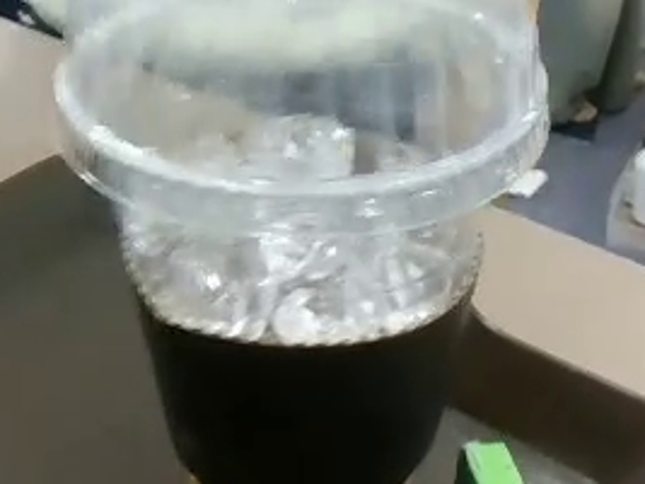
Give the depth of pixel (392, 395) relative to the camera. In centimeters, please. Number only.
16.7
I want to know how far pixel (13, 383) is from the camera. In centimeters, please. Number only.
29.5
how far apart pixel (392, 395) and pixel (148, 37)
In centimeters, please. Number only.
8.1
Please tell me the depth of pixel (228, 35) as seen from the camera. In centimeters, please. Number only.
12.8
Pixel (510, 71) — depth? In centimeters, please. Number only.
13.5
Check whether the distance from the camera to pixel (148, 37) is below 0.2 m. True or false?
True
